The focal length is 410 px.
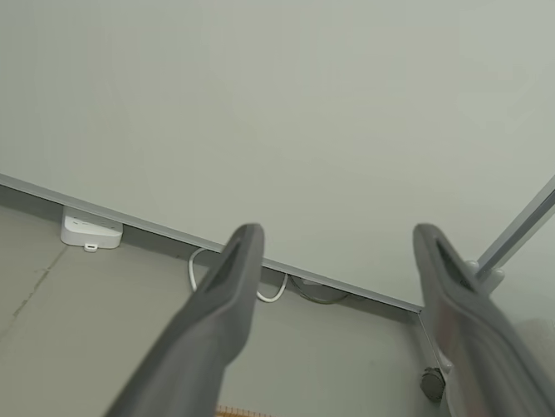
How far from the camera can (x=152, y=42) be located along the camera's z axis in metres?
0.58

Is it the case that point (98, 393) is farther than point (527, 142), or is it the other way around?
point (527, 142)

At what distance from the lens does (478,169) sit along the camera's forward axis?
67.4 cm

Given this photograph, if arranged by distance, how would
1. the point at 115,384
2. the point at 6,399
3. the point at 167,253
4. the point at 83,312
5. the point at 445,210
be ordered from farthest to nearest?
the point at 167,253 → the point at 445,210 → the point at 83,312 → the point at 115,384 → the point at 6,399

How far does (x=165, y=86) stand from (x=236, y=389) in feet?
1.53

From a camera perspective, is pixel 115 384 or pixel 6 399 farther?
pixel 115 384

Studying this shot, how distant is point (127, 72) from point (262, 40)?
0.19 metres

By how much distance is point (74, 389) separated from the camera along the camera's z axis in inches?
22.32

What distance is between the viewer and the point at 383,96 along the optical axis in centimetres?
60.7

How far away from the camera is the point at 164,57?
59.1 cm

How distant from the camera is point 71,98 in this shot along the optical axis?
628 millimetres

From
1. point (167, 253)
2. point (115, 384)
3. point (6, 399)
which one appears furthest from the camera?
point (167, 253)

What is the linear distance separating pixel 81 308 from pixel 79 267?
83 mm

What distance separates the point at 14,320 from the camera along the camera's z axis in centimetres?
61.2

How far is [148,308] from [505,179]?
65.8 cm

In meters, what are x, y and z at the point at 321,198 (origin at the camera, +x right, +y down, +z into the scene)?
(0.077, -0.018, 0.716)

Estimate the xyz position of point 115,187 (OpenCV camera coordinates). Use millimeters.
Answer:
(-258, -34, 710)

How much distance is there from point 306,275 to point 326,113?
0.34m

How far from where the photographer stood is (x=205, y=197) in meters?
0.72

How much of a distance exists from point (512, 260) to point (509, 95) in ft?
1.26

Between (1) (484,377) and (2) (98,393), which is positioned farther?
(2) (98,393)

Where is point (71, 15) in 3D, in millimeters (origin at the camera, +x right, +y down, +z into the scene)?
(-262, -248, 565)

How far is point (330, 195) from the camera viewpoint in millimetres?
712
